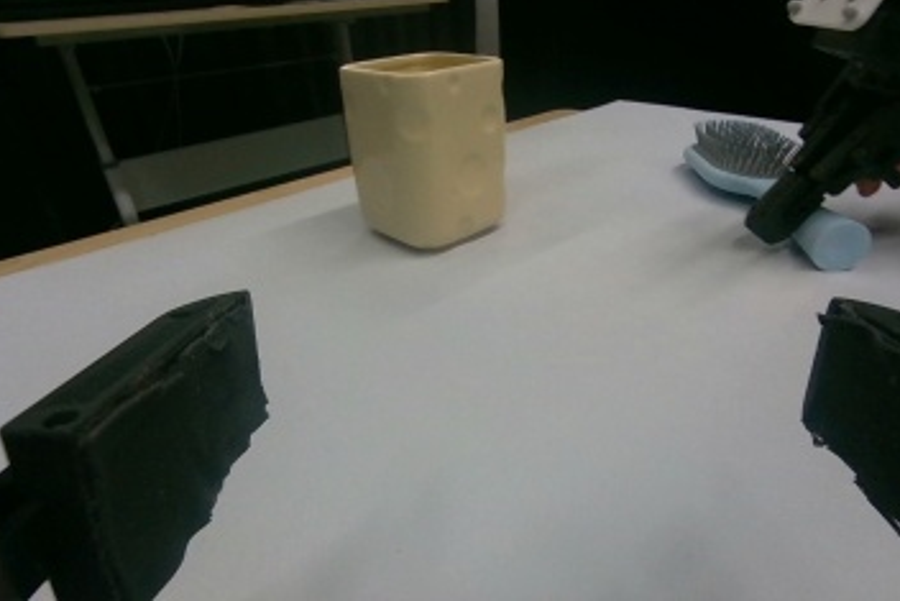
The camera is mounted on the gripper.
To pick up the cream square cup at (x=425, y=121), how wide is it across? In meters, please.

I'd put it at 0.098 m.

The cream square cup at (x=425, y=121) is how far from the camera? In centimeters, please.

Roughly 32.0 cm.

